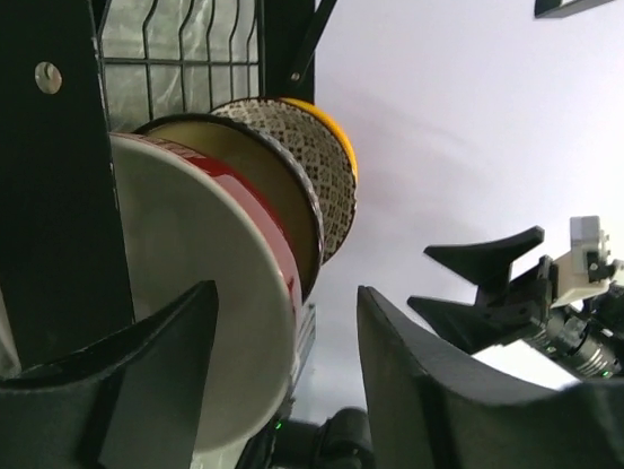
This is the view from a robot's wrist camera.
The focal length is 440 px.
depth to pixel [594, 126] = 64 cm.
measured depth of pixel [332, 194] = 25 cm.
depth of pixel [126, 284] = 13 cm.
